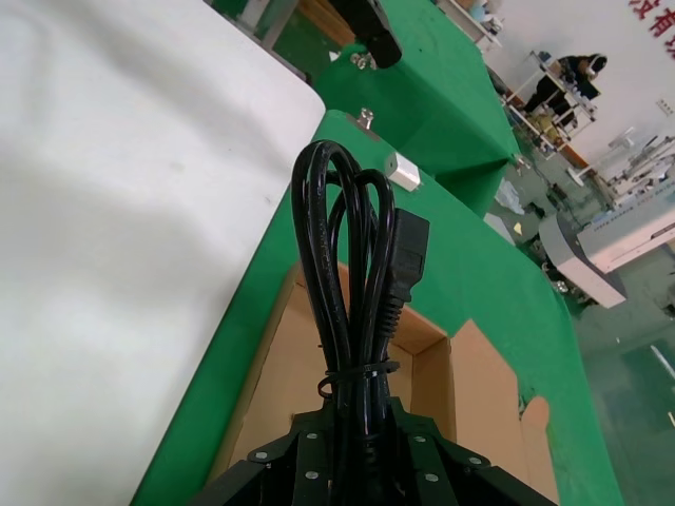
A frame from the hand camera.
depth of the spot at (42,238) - 0.29 metres
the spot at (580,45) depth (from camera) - 4.59 metres
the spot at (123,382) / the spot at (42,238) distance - 0.12 metres
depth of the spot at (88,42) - 0.43 metres
